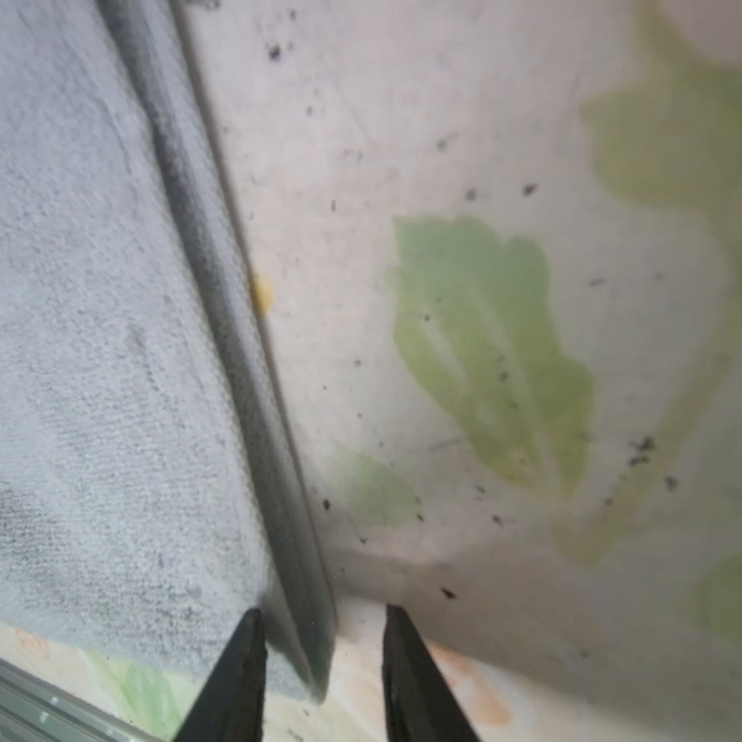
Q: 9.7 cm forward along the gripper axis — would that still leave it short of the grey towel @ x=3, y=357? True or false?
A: False
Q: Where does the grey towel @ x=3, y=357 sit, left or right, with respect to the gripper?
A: Left
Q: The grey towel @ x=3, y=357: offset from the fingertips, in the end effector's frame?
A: Left: 8.3 cm / up: 4.6 cm / forward: 4.1 cm
